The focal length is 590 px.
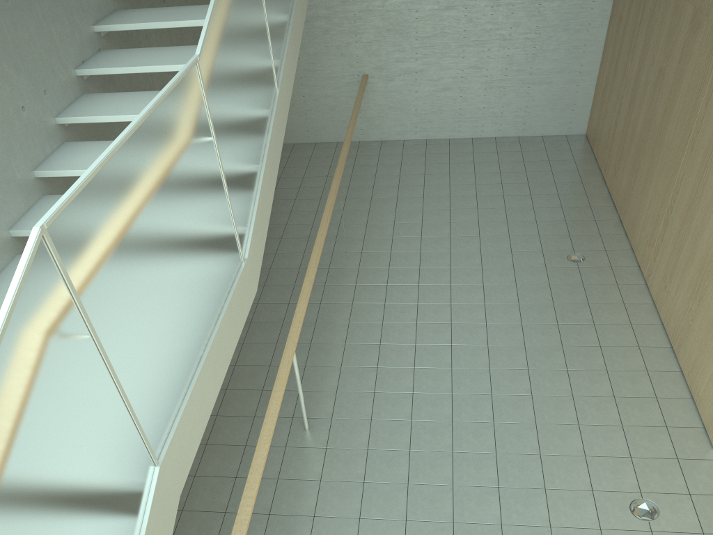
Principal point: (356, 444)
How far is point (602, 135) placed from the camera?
742 centimetres

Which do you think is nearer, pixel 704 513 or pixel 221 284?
pixel 221 284

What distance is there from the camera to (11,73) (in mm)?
3658

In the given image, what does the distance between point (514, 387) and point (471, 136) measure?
527cm

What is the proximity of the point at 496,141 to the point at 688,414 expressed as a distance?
18.1 ft

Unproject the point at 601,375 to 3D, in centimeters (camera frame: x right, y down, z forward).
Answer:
(204, -58, 494)

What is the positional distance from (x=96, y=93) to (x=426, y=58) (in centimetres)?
506

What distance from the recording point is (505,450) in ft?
14.6

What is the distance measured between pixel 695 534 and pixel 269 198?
3.53 m

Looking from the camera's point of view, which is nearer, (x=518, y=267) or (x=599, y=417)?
(x=599, y=417)

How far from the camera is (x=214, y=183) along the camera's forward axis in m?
2.91

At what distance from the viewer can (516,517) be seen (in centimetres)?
404

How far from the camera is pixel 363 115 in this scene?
27.4 ft

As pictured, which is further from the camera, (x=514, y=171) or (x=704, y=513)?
(x=514, y=171)

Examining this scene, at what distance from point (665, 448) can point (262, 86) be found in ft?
12.1

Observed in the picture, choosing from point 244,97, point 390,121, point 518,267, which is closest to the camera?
point 244,97

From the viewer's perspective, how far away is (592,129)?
789 centimetres

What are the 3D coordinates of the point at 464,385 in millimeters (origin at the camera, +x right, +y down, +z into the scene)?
(909, -496, 4967)

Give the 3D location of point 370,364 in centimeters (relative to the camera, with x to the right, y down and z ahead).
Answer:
(13, -71, 523)

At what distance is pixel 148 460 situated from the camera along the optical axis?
7.55 ft

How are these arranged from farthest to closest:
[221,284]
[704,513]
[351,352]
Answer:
[351,352]
[704,513]
[221,284]

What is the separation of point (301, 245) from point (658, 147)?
368cm

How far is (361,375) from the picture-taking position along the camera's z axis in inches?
203
